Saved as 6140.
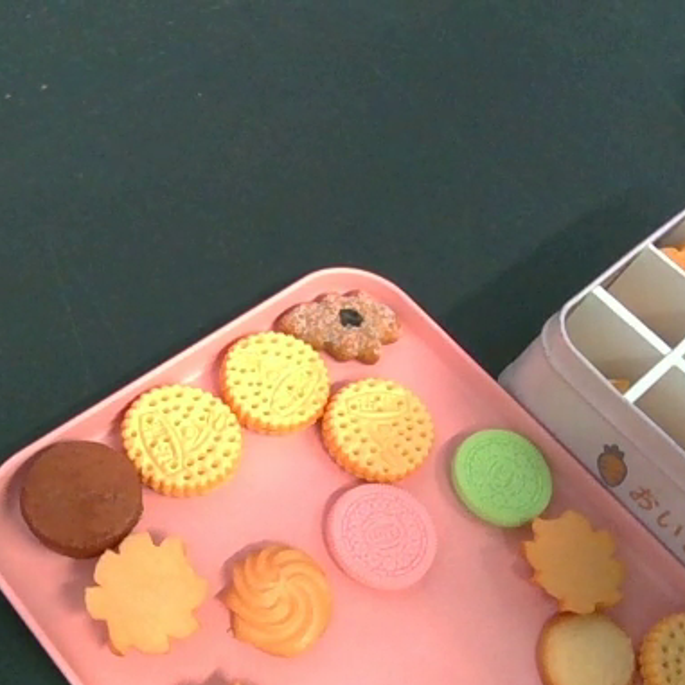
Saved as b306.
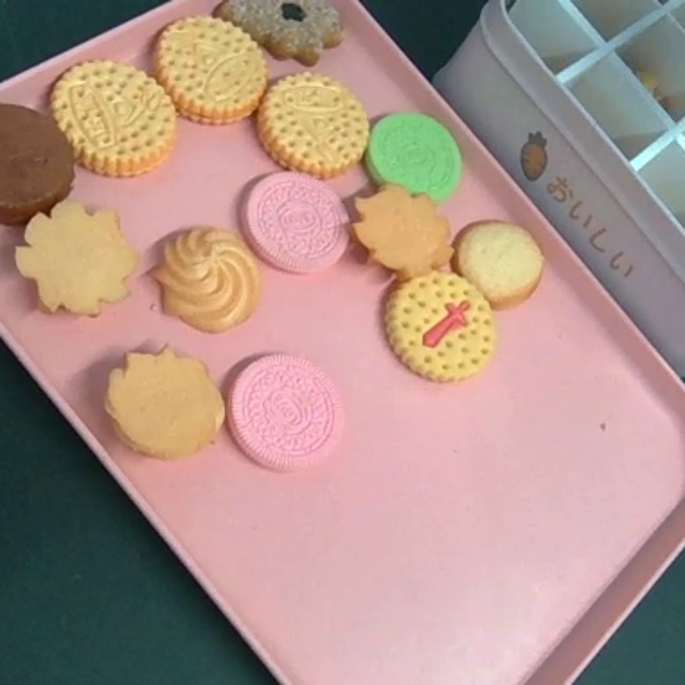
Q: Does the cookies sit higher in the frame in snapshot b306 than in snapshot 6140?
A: Yes.
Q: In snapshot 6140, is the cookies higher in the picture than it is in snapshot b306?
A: No.
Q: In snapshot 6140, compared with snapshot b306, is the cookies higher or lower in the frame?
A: Lower.
